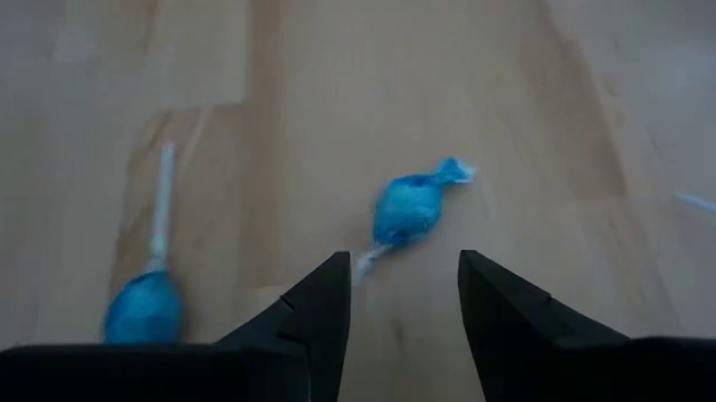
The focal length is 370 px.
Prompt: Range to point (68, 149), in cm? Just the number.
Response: 15.2

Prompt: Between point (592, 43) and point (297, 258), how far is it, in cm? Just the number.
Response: 15.3

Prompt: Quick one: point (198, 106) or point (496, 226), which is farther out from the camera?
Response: point (198, 106)

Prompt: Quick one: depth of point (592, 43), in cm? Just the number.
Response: 15.7

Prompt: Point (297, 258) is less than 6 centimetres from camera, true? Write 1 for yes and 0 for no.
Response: 0

